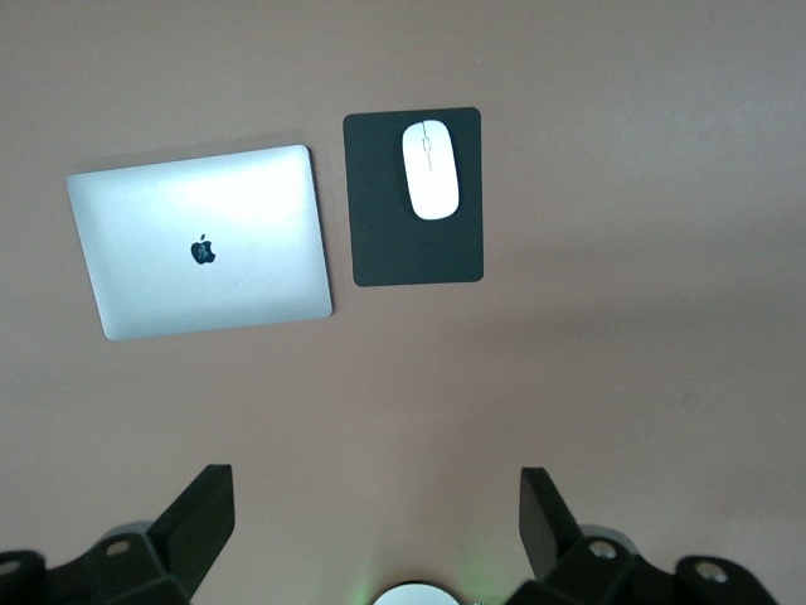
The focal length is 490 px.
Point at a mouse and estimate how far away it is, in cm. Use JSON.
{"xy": [430, 160], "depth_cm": 57.0}
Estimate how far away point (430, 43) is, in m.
0.565
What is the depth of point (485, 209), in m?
0.603
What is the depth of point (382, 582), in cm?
71.6
